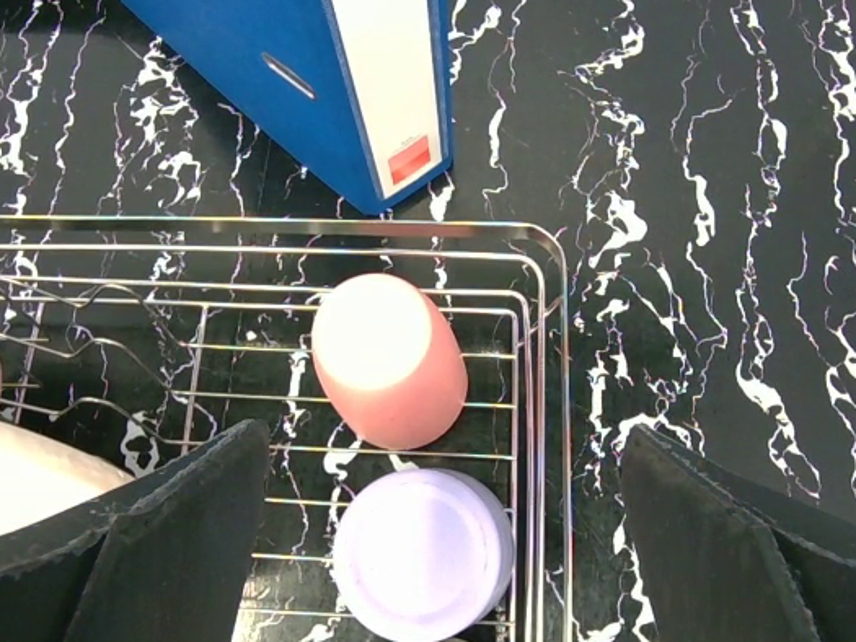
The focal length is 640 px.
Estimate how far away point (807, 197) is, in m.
0.428
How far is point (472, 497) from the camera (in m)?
0.232
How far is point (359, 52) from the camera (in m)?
0.299
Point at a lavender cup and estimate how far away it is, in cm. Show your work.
Location: (419, 554)
Edge pixels: (333, 555), (512, 555)
Size in pixels = 512 - 333 = 179 px
Physical size ≈ 6.5 cm
Depth = focal length * physical size / size in pixels = 640 * 6.5 / 179 = 23.2 cm
